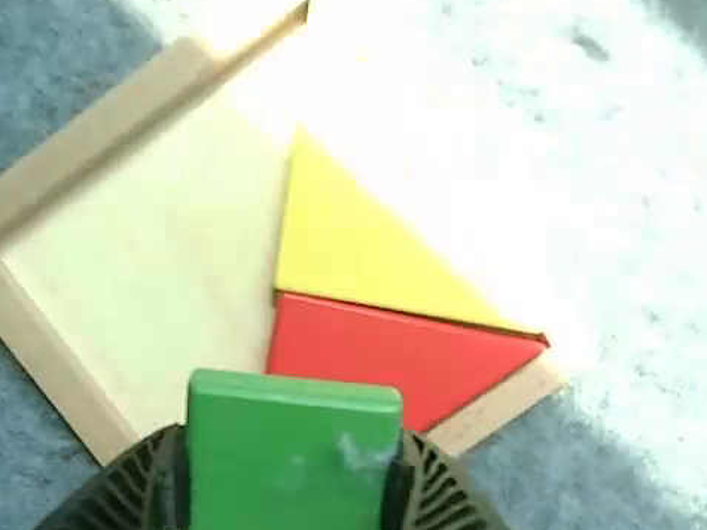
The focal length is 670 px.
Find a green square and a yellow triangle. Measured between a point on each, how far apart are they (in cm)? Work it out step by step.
Green square: at (288, 453), depth ≈ 11.9 cm
Yellow triangle: at (347, 249), depth ≈ 16.4 cm
Gap across the image ≈ 4.4 cm
Depth gap = 16.4 − 11.9 = 4.5 cm
Total distance = √(gap across the image² + depth gap²) = √(4.4² + 4.5²) = 6.3 cm
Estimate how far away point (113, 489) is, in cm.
10.3
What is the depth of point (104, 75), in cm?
16.7
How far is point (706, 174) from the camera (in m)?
0.173
